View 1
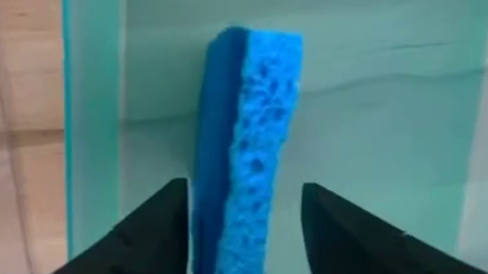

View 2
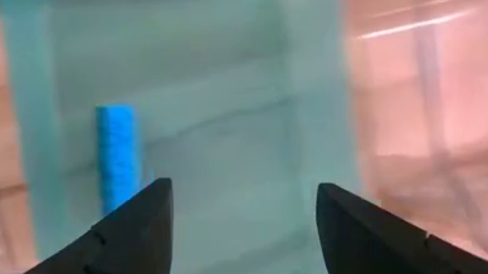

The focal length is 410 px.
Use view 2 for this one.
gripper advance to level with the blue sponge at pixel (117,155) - 2.7 inches
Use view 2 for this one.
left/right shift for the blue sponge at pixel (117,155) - Left by 2.1 inches
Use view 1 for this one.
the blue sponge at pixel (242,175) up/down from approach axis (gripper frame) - Up by 0.7 inches
